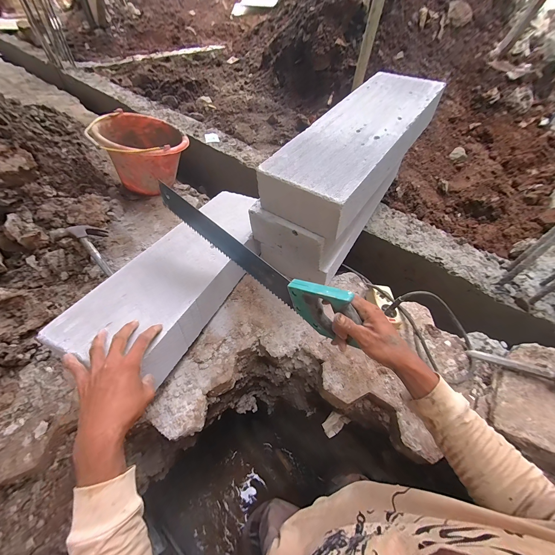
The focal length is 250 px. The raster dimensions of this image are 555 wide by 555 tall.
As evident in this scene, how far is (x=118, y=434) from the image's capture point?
30.4cm

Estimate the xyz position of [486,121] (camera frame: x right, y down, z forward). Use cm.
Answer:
(115.9, -86.5, 137.0)

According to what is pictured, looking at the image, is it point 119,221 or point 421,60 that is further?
point 421,60

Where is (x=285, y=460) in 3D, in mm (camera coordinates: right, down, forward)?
(46, 1004, 1358)

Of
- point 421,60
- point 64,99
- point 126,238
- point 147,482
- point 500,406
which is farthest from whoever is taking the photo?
point 64,99

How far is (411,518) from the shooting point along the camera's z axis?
323 mm

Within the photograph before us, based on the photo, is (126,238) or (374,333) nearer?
(374,333)

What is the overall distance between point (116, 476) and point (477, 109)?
2100 millimetres

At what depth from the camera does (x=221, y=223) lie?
0.686 m

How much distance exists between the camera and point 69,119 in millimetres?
1006

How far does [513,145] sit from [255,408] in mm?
1645

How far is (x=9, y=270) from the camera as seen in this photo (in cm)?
64.8

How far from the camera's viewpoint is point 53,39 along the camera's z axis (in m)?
1.752

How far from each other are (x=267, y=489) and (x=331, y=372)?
3.653 feet

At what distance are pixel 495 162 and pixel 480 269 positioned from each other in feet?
2.627

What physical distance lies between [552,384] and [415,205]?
643 mm

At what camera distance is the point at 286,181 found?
0.475 metres

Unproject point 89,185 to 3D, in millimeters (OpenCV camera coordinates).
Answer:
(-631, -308, 831)

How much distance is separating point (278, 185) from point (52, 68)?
8.135 feet

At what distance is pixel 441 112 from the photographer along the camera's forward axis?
53.92 inches

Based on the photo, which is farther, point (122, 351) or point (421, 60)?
point (421, 60)

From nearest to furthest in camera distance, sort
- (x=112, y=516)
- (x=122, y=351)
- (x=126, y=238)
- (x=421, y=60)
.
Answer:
(x=112, y=516)
(x=122, y=351)
(x=126, y=238)
(x=421, y=60)

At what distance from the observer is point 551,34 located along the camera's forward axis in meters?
1.543
